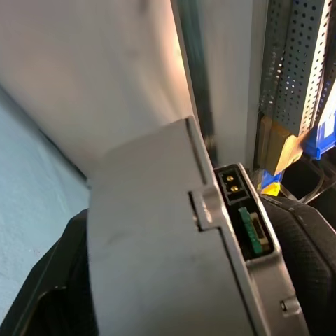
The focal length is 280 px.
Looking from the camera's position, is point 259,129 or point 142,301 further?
point 259,129

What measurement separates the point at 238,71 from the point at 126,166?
0.79m

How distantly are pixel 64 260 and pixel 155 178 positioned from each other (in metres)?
0.03

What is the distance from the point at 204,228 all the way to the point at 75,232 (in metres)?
0.04

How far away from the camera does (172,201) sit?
0.209 feet

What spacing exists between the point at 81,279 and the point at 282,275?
4.6 centimetres

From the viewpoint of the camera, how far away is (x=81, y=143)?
86.6cm

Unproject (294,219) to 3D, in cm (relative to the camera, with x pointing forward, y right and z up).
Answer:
(7.0, 3.2, -1.3)

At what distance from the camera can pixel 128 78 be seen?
78.9 centimetres

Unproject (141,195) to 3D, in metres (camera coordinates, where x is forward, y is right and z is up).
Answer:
(0.066, -0.006, -0.007)

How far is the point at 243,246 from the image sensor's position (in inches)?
2.55

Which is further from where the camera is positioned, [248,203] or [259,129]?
[259,129]

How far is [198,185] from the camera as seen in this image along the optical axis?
2.56 inches

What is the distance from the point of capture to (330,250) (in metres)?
0.06

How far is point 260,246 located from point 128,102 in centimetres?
82.3

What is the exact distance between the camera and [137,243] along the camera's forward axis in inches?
2.38

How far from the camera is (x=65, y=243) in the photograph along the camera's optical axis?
70 millimetres

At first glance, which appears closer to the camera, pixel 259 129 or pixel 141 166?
pixel 141 166

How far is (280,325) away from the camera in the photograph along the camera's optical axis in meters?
0.06

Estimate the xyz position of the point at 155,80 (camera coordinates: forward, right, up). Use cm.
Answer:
(83.5, -4.0, 26.4)

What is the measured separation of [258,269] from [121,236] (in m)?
0.03
